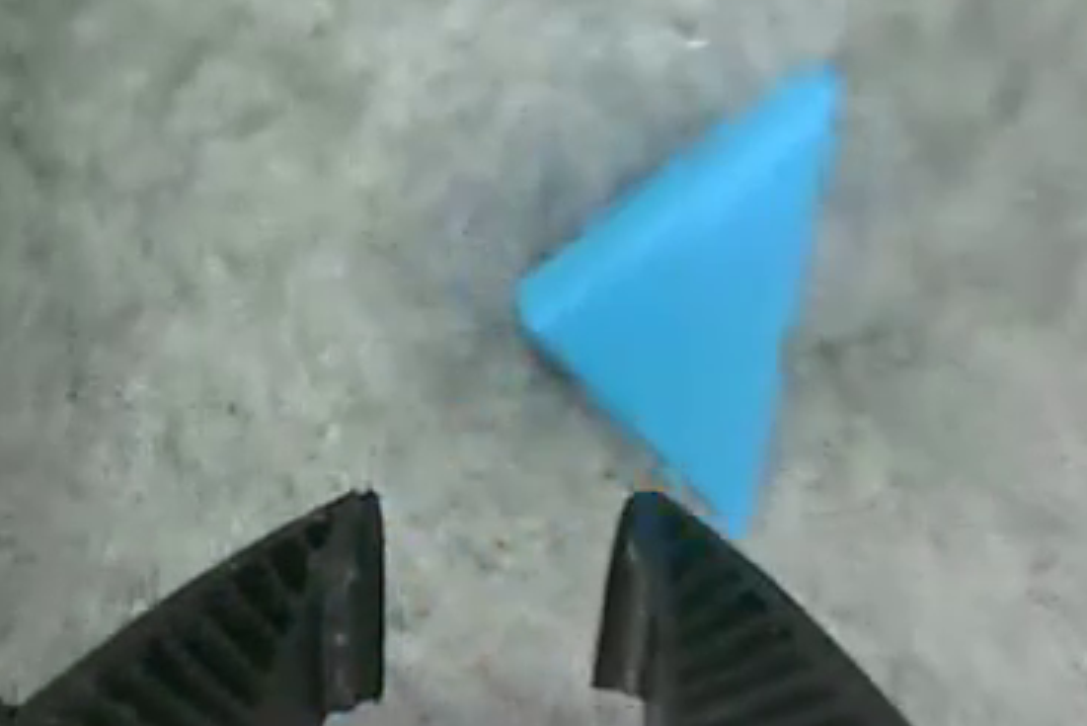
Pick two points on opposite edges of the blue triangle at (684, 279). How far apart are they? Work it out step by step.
Real span ≈ 2.4 cm
Edges: (557, 252), (797, 304)
Span in the image = sqrt((797 - 557)^2 + (304 - 252)^2) = 246 px
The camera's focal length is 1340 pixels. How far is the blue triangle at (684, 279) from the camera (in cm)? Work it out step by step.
Distance = focal length * real span / span in the image = 1340 * 2.4 / 246 = 13.1 cm
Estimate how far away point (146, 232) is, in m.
0.131
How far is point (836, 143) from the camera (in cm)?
12.7
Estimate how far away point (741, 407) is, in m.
0.138
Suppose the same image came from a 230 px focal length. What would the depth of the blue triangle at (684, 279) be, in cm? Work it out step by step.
Distance = focal length * real span / span in the image = 230 * 2.4 / 246 = 2.2 cm
